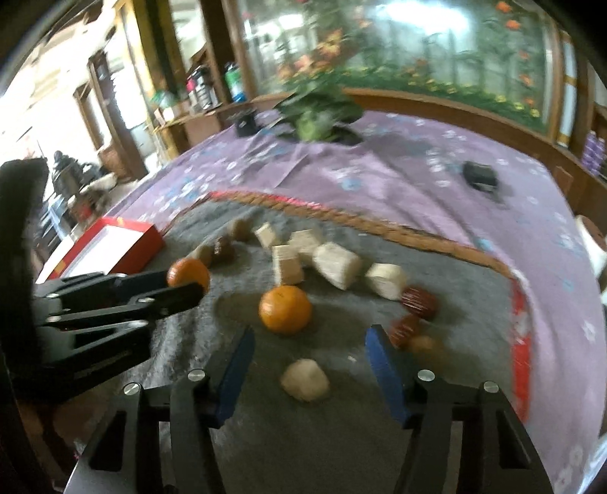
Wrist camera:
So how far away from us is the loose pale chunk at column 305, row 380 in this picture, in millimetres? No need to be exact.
around 122 mm

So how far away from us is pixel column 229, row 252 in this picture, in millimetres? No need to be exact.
around 208 mm

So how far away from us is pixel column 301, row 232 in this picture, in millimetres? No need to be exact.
around 181 mm

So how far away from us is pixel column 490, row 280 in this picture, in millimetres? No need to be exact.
around 146 mm

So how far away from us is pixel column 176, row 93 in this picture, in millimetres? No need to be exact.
around 1397 mm

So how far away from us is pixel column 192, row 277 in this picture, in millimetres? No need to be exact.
around 158 mm

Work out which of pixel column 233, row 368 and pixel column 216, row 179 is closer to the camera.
pixel column 233, row 368

